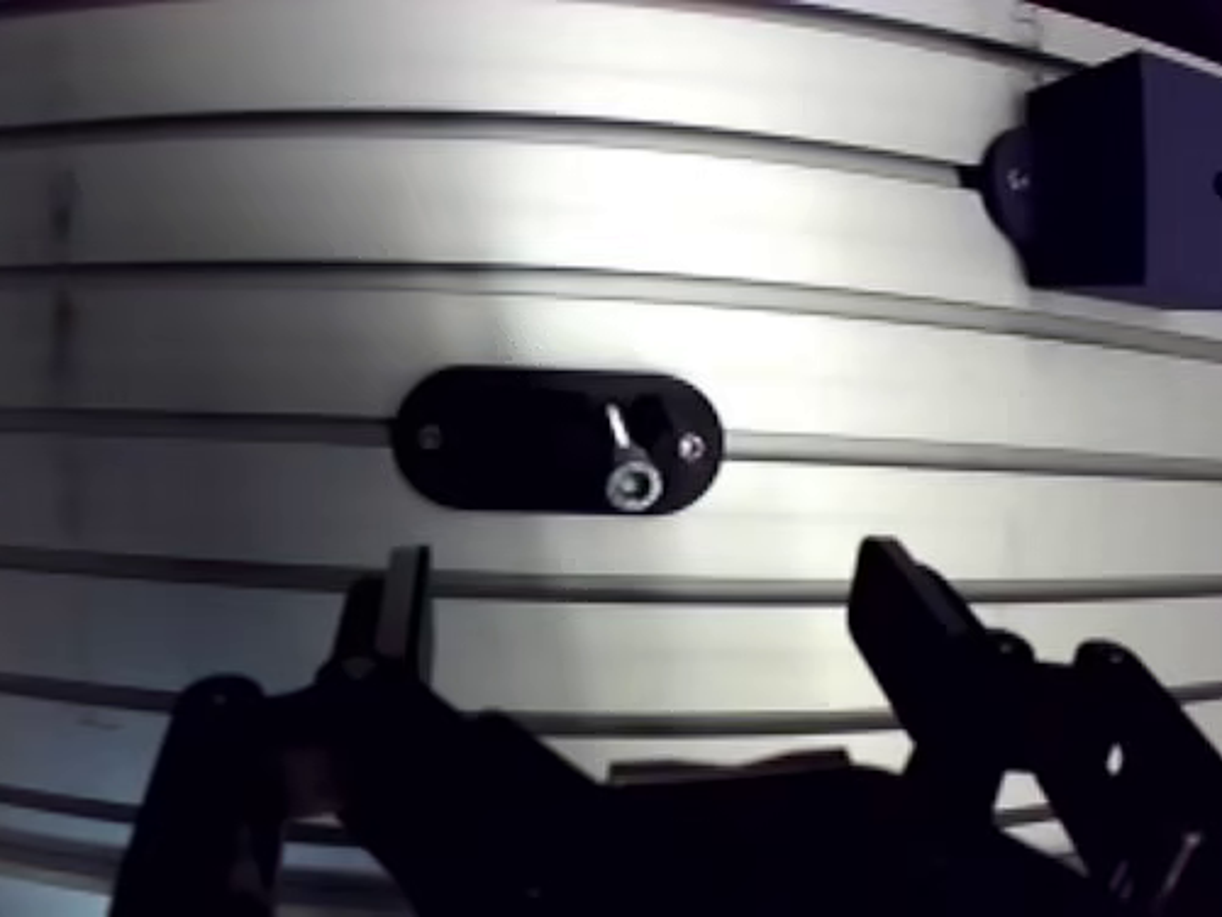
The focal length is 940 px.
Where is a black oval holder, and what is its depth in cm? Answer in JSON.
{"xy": [503, 440], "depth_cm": 28.4}
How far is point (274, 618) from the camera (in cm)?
31.0
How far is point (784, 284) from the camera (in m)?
0.294
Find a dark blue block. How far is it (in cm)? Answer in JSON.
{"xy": [1142, 179], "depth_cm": 22.0}
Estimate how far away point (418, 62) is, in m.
0.281
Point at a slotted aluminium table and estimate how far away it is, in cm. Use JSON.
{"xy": [186, 318], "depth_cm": 29.5}
